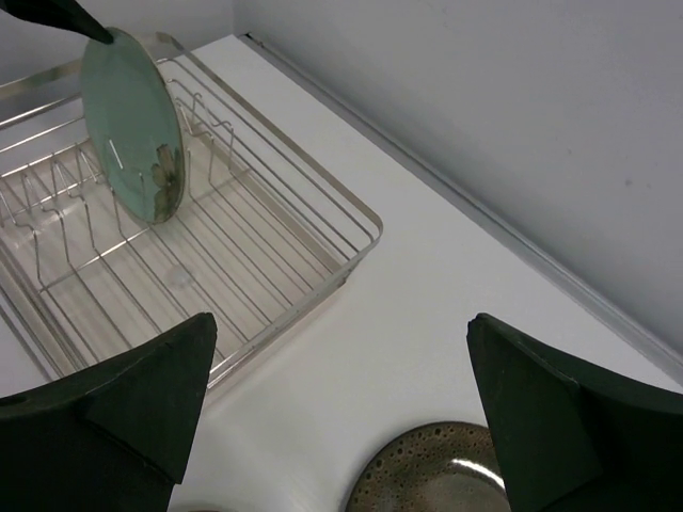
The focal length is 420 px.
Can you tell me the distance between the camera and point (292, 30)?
754 mm

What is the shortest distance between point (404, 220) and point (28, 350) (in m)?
0.47

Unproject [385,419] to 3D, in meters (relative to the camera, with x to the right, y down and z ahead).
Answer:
(0.039, 0.171, 0.453)

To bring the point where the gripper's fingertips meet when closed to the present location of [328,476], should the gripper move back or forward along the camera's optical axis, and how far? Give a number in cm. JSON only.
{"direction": "forward", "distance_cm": 26.9}

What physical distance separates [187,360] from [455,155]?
61.0cm

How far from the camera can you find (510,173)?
0.61 meters

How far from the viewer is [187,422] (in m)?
0.12

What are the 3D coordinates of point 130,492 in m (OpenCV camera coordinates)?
(-0.047, 0.050, 0.089)

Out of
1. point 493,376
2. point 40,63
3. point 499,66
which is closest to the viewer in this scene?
point 493,376

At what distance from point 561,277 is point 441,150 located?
0.27 meters

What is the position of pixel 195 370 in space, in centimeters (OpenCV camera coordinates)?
(-4.7, 3.4, 12.8)

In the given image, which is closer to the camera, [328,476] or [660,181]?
[328,476]

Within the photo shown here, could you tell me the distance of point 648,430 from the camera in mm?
62

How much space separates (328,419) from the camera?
1.460 ft

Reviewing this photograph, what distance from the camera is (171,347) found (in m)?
0.11

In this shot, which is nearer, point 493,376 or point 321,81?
point 493,376

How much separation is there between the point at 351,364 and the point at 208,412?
0.16m

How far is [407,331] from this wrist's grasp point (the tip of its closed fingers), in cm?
37.4

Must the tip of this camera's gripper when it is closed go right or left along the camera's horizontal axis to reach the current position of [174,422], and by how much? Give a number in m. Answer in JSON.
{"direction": "left", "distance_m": 0.044}

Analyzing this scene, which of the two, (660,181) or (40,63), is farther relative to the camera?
(40,63)

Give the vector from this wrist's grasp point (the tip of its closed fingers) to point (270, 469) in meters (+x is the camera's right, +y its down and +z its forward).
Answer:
(-0.075, 0.186, 0.265)

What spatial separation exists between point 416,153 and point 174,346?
0.64 metres

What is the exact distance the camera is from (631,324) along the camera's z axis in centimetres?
57.4

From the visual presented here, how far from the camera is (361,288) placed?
532 mm

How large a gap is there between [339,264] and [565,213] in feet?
1.07

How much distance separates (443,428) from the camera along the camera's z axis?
443 mm

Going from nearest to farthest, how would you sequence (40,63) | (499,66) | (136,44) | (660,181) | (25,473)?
(25,473)
(136,44)
(660,181)
(499,66)
(40,63)
